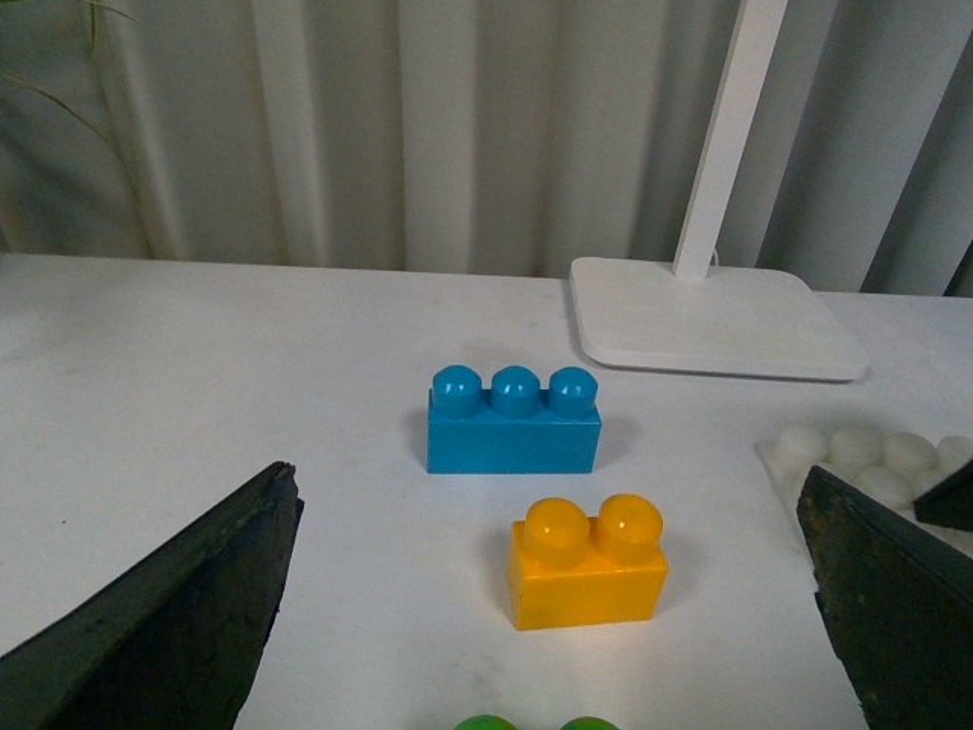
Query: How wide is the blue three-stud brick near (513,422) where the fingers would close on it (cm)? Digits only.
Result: 6.4
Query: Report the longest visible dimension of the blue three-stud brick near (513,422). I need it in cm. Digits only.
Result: 9.6
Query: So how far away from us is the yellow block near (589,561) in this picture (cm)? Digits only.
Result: 25.5
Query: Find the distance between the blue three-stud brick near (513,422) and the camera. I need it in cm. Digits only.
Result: 33.3
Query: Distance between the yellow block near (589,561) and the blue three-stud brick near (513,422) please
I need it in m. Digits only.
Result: 0.099
